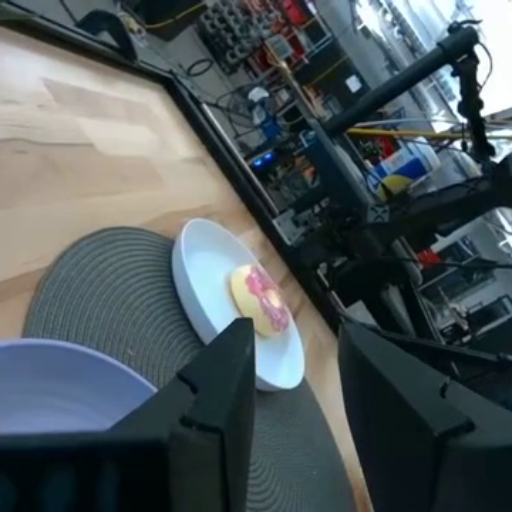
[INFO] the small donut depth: 0.468 metres
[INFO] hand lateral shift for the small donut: 0.021 metres to the left
